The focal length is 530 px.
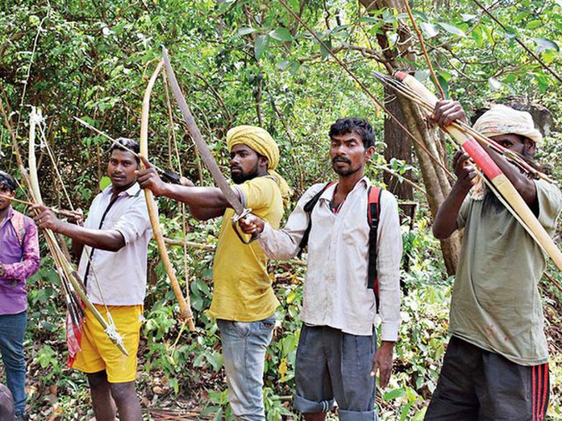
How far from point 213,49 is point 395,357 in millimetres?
3222

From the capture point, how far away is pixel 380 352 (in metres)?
2.45

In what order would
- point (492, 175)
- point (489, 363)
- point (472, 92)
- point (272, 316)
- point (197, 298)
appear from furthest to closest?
point (472, 92) → point (197, 298) → point (272, 316) → point (489, 363) → point (492, 175)

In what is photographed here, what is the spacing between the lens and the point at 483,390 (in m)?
2.37

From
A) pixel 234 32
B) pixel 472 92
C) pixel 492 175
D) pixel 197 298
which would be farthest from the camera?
pixel 472 92

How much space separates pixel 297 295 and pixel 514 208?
2.05 meters

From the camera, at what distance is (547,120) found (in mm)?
14331

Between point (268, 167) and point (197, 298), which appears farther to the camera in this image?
point (197, 298)

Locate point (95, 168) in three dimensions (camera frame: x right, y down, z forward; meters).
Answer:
(-1.97, -0.45, 5.53)

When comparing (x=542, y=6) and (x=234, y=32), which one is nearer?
(x=542, y=6)

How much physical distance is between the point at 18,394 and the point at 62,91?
9.81 feet

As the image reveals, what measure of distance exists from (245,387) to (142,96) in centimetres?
300

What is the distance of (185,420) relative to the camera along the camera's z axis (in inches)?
143

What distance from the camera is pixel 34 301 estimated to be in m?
4.15

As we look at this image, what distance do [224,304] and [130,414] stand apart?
82cm

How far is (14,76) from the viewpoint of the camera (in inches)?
213

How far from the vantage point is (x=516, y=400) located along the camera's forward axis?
2.26 m

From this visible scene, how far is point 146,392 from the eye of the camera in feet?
13.3

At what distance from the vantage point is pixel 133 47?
4802 mm

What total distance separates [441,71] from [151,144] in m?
3.07

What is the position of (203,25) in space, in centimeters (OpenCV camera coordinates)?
(-72, -172, 490)

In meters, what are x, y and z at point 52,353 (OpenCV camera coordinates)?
(-1.77, 1.11, 3.99)
